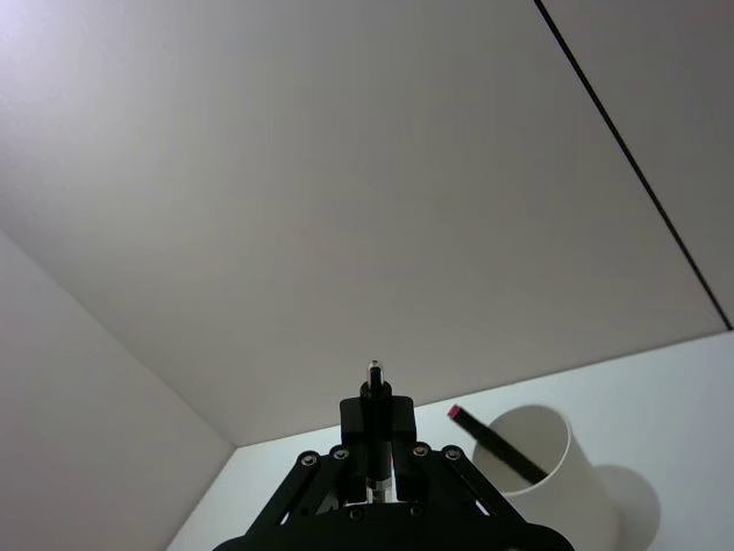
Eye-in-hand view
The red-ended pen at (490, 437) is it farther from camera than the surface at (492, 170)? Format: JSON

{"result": false}

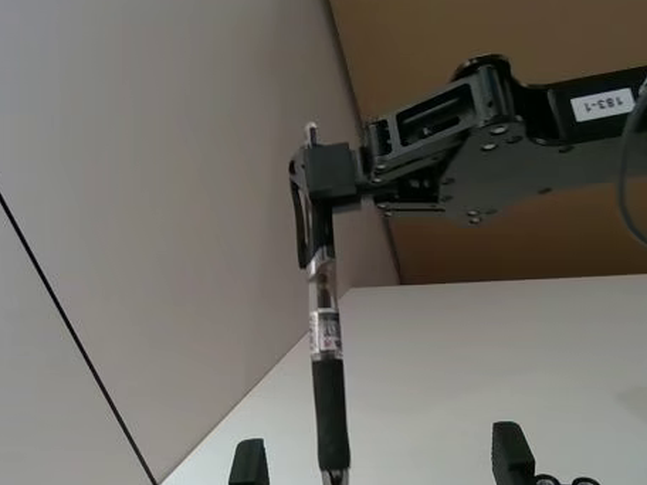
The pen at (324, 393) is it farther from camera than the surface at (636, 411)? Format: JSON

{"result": false}

